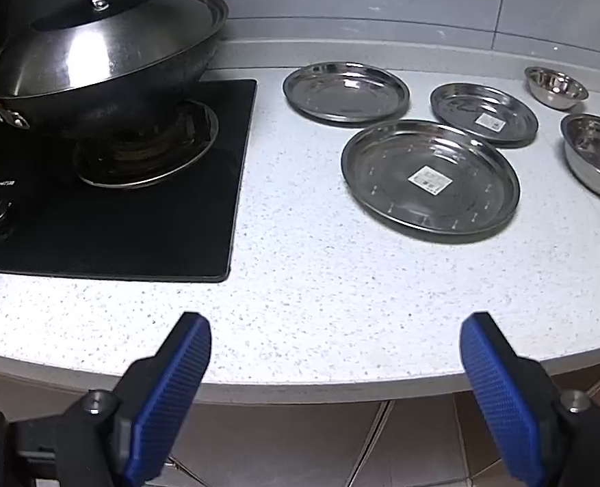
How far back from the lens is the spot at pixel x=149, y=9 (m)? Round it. 0.38 m
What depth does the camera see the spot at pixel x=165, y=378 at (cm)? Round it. 9 cm
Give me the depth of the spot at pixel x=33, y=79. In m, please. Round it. 0.33 m
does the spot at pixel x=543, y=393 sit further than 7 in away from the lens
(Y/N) N
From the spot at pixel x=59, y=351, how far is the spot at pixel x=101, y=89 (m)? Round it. 0.24 m
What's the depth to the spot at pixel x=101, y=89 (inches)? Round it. 13 in
